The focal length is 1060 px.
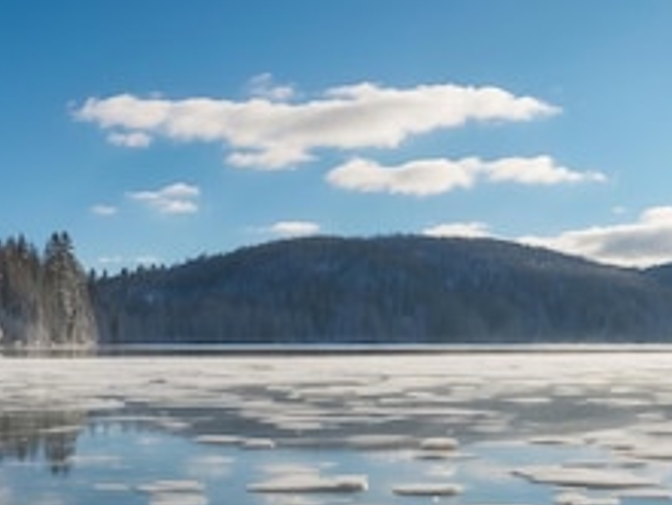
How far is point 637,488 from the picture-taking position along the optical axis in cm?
960

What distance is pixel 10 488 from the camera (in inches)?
430

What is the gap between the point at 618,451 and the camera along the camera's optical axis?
13.0 metres

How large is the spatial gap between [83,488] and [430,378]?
27365mm

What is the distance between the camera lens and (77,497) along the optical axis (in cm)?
1024

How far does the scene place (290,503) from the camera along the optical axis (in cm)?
942

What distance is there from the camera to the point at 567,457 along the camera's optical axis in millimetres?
12386

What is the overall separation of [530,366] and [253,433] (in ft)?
119

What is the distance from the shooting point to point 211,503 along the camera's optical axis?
9598mm

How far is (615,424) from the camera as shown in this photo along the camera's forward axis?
17.4m

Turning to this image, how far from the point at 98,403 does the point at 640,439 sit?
1388cm

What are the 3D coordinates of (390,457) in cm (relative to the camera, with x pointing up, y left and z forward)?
(-252, -68, 1297)

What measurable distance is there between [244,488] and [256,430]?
6652 mm

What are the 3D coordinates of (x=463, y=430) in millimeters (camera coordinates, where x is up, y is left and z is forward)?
(-2821, -2018, 16586)

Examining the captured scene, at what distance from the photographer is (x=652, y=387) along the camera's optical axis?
1189 inches

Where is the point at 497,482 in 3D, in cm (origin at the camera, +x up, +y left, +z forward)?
(-233, -162, 1050)
